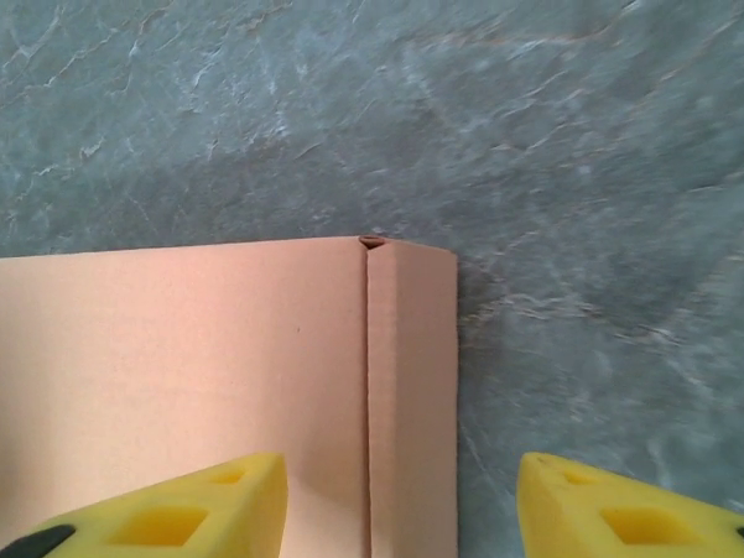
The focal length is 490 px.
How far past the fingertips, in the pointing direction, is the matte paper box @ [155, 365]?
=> 3.0 centimetres
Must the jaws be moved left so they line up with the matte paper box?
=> yes
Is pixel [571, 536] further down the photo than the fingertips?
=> yes
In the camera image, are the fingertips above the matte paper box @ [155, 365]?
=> no
